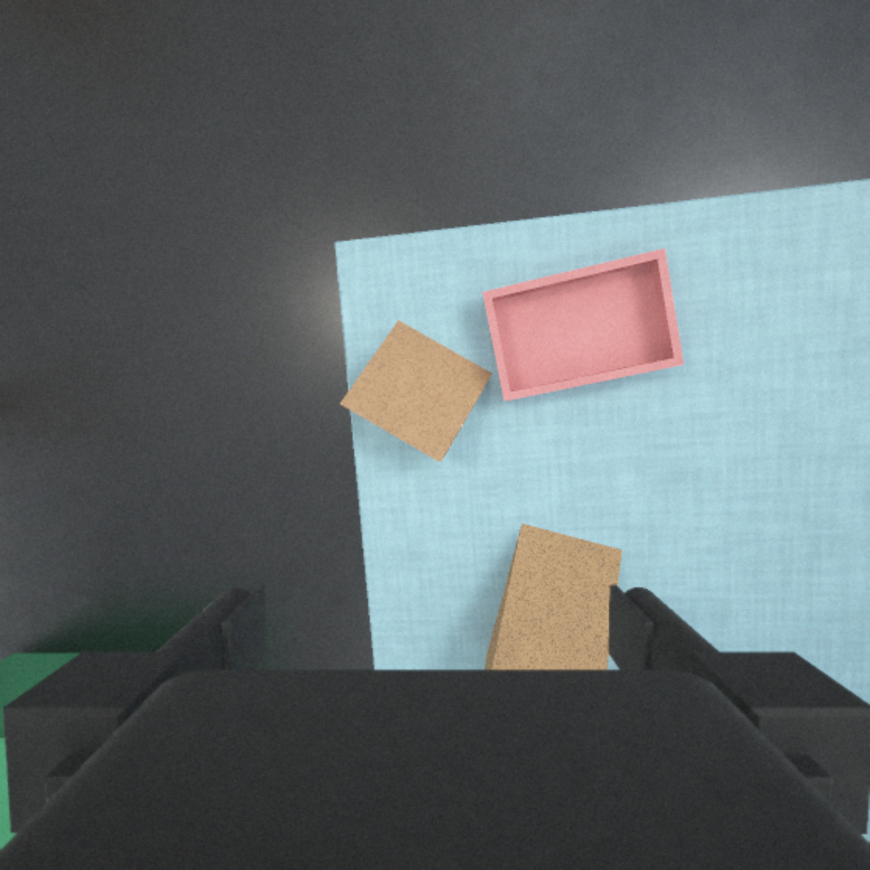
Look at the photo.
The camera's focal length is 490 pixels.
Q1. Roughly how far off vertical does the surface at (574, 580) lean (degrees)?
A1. 60 degrees

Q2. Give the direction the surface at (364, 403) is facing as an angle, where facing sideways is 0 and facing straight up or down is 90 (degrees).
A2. 62 degrees

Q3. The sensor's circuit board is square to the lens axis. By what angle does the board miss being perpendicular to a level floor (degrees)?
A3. 80 degrees

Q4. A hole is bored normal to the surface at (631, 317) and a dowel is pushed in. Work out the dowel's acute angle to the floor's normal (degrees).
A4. 0 degrees

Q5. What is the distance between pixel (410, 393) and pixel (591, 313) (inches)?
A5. 5.9 in

